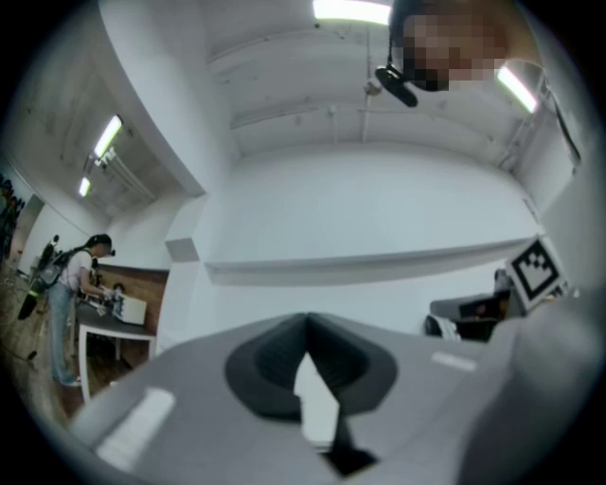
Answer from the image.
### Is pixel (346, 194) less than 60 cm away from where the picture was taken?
Nope

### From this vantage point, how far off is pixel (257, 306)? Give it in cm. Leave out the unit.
96.5

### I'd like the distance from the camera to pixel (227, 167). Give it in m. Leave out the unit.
1.524

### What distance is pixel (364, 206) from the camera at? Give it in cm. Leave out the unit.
106.8

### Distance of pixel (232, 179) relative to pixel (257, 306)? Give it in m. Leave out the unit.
1.465

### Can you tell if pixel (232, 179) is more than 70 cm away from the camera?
Yep

